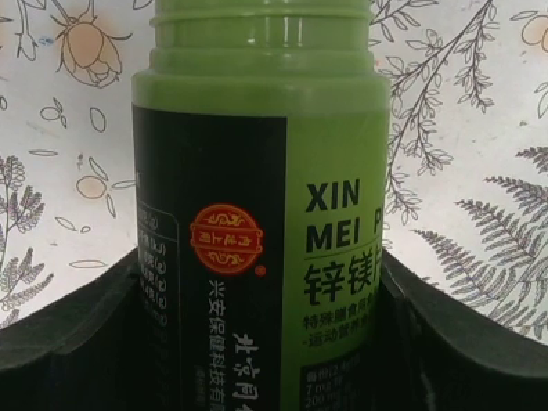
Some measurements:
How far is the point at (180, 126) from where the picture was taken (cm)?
8.5 centimeters

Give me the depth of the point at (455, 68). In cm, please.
15.8 centimeters

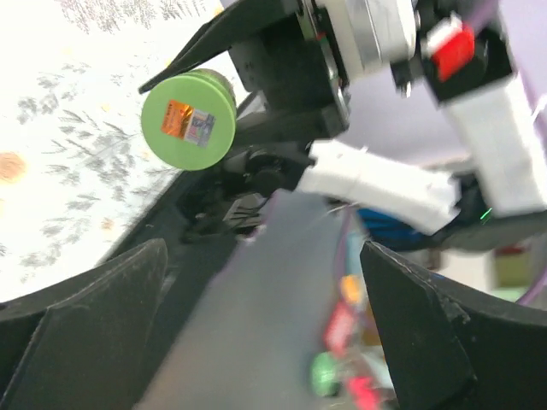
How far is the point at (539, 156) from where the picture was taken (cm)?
32.0 centimeters

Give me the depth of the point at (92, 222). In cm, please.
33.4 centimeters

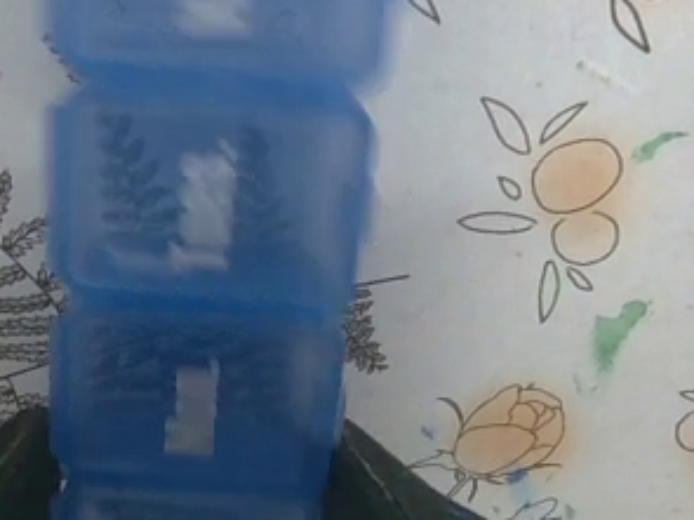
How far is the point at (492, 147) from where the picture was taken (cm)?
13.9 centimeters

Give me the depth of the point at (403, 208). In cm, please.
14.0 centimeters

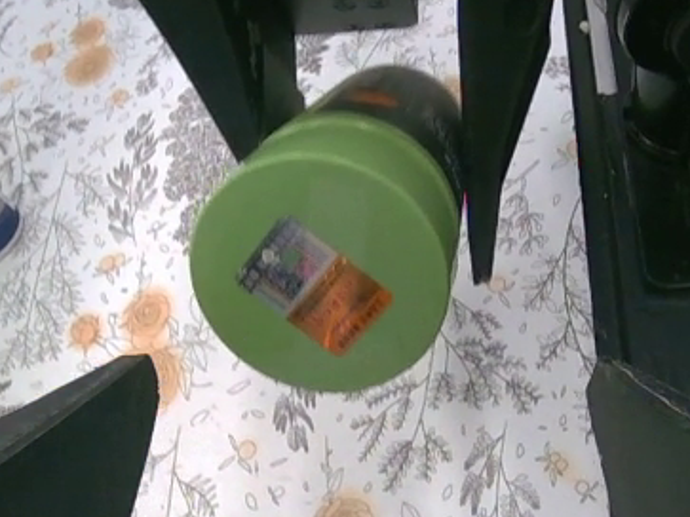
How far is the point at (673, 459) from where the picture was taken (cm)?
10.4 centimeters

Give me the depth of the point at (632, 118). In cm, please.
38.5 centimeters

